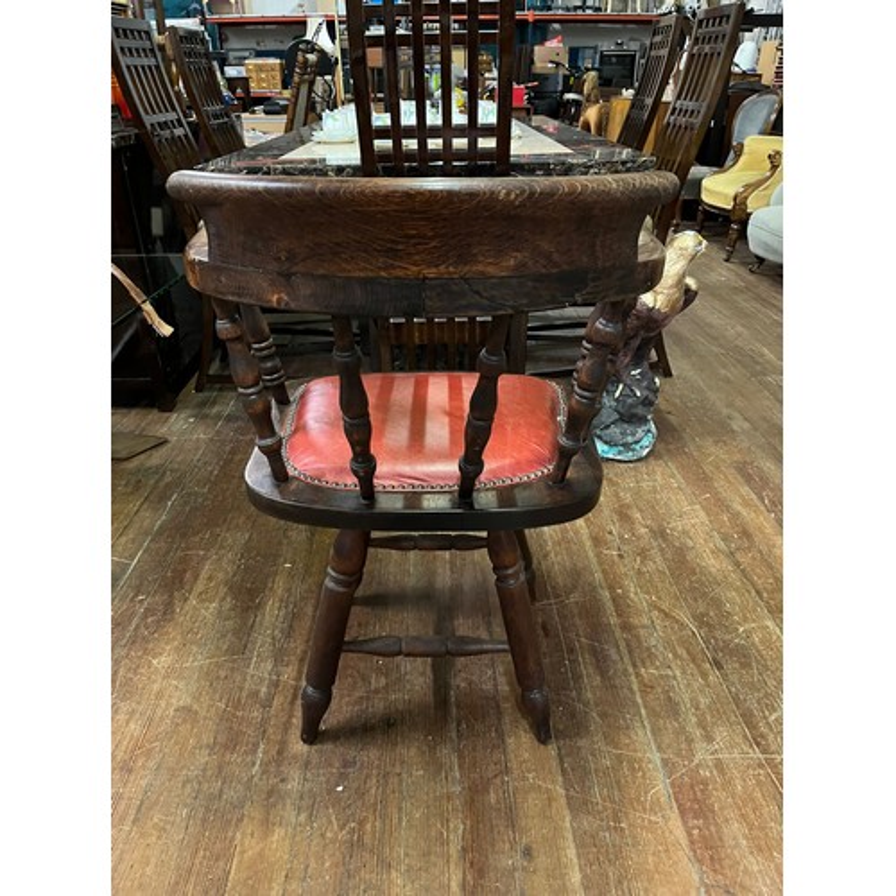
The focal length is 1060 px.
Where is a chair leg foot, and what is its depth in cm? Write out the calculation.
Position in the image: (520, 629)
Endpoints: (500, 533), (545, 742)
Size in the image = √((545 - 500)² + (742 - 533)²) = 214 px
Actual size ≈ 34.0 cm
Distance from the camera = focal length × actual size / size in the image = 1060 × 34.0 / 214 = 168.4 cm
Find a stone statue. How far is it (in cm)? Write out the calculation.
Position in the image: (635, 357)
Endpoints: (610, 459), (687, 232)
Size in the image = √((687 - 610)² + (459 - 232)²) = 240 px
Actual size ≈ 59.0 cm
Distance from the camera = focal length × actual size / size in the image = 1060 × 59.0 / 240 = 260.6 cm
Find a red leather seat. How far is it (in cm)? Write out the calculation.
Position in the image: (423, 430)
Endpoints: (284, 438), (560, 423)
Size in the image = √((560 - 284)² + (438 - 423)²) = 276 px
Actual size ≈ 40.8 cm
Distance from the camera = focal length × actual size / size in the image = 1060 × 40.8 / 276 = 156.7 cm
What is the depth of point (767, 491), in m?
2.438
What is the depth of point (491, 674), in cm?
186.6
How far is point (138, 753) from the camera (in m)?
1.714
